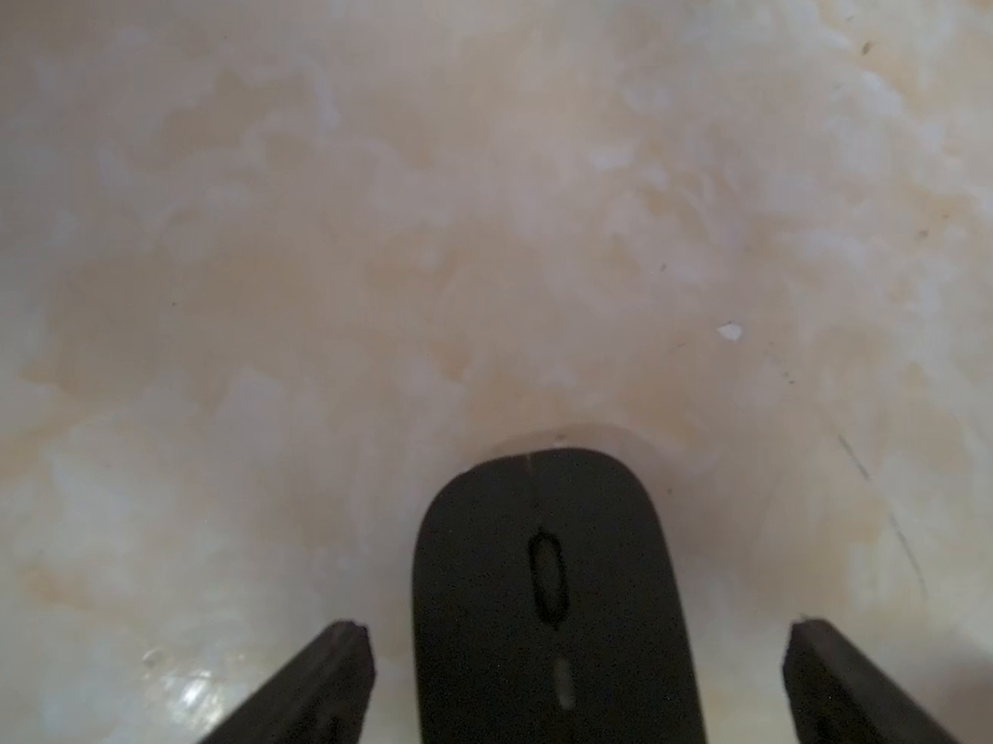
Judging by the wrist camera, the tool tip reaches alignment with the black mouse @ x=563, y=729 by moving down.
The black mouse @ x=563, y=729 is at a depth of 10 centimeters.
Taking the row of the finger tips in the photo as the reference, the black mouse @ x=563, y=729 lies below it.
